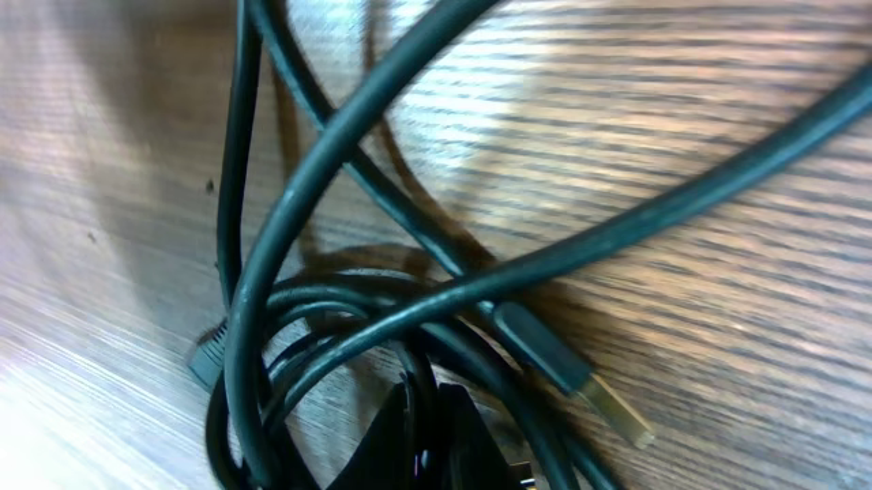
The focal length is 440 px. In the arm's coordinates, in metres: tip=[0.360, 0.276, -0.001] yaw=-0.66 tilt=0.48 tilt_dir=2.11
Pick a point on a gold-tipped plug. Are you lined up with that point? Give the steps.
Gold-tipped plug: pixel (631, 426)
Where the gripper would land: (430, 406)
Gap right in the image ~ 0.039 m
Gap up in the image ~ 0.002 m
Image right, in the arm's axes = (cos(yaw), sin(yaw)) = (cos(-0.66), sin(-0.66)) = (0.790, -0.613)
Image up, in the arm's axes = (-sin(yaw), cos(yaw)) = (0.613, 0.790)
Move = gap right * image right + gap up * image up = 0.039 * (0.790, -0.613) + 0.002 * (0.613, 0.790) = (0.032, -0.022) m
New position = tip + move = (0.360, 0.276) + (0.032, -0.022) = (0.392, 0.254) m
Distance to move = sqrt(0.032**2 + (-0.022)**2) = 0.039 m
Lined up (within 0.02 m)? 0.039 >= 0.02, so no
